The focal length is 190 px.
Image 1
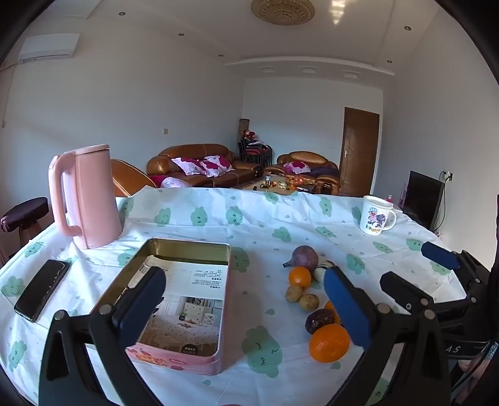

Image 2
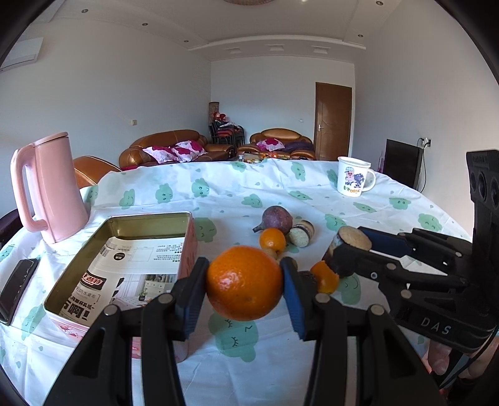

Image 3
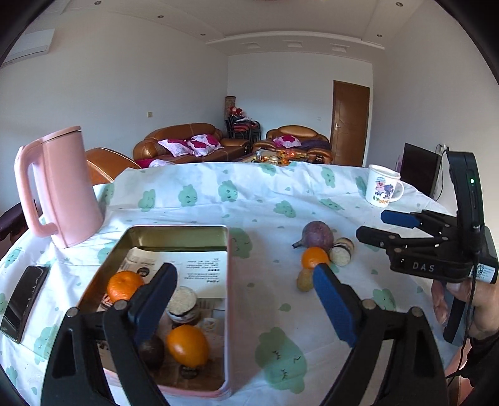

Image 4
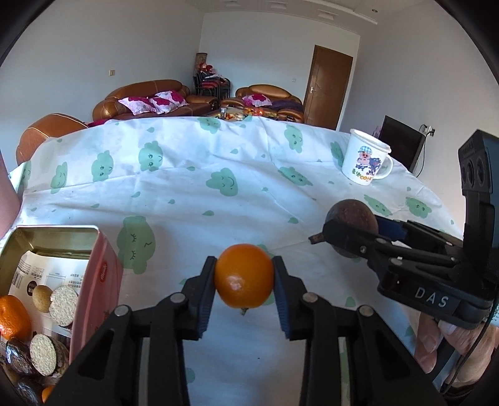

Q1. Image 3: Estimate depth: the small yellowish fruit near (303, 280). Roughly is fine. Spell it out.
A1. twenty centimetres

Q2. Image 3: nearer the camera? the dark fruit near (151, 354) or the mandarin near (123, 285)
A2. the dark fruit

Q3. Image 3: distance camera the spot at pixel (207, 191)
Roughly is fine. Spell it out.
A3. forty-three centimetres

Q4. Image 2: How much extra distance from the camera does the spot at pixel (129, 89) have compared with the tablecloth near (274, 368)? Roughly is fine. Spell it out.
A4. one hundred ninety-one centimetres

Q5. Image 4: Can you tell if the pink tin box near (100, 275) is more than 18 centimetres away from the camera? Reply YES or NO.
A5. NO

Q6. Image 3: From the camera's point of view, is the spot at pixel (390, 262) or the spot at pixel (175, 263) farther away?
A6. the spot at pixel (175, 263)

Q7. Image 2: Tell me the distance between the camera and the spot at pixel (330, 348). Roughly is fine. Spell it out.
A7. five centimetres

